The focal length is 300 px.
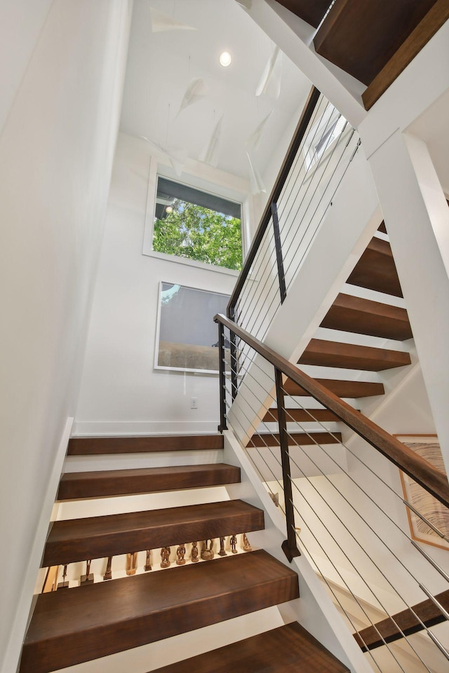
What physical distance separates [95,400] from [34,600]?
5.68ft

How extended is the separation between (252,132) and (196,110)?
77cm

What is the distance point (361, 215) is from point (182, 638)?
9.38 ft

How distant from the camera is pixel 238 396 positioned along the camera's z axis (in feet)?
7.35

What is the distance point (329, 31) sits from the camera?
39.5 inches

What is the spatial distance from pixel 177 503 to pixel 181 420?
73 centimetres

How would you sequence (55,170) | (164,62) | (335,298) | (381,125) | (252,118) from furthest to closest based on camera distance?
(252,118) → (164,62) → (335,298) → (381,125) → (55,170)

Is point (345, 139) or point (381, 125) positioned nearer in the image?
point (381, 125)

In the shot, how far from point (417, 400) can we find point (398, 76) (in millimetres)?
2061

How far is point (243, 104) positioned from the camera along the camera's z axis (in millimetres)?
3621

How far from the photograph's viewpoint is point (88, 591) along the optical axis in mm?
1151

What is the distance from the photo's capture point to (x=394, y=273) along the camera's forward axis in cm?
161

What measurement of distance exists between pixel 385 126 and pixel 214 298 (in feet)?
8.84

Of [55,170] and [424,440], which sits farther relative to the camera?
[424,440]

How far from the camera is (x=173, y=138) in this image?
385 cm

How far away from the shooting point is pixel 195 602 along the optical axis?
3.50 feet

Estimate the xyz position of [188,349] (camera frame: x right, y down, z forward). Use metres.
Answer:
(-0.39, 0.14, 3.26)

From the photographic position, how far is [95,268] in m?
2.44

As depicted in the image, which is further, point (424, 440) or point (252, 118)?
point (252, 118)

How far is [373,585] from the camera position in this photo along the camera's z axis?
246cm

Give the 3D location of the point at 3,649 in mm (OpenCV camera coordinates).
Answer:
(-581, 824, 789)

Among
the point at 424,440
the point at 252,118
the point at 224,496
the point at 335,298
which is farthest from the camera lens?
the point at 252,118

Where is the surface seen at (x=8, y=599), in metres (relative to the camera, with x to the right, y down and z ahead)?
(-0.57, 0.70, 0.79)
